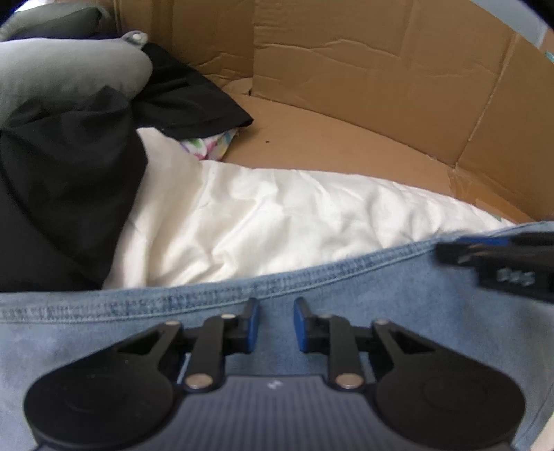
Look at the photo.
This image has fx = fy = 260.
Question: Tell me the distance from the viewpoint to the spot at pixel (x=317, y=198). Answer in inches.
Answer: About 8 in

Question: The spot at pixel (x=107, y=203) to the spot at pixel (x=222, y=383), how far? Answer in inches.
Answer: About 5 in

Question: Distance, the spot at pixel (x=317, y=198) to the spot at pixel (x=112, y=112)? Answer in inches.
Answer: About 6 in

Question: How far into the scene is the spot at pixel (x=419, y=124), counting from the camera? Answer in inches.
Answer: About 10 in

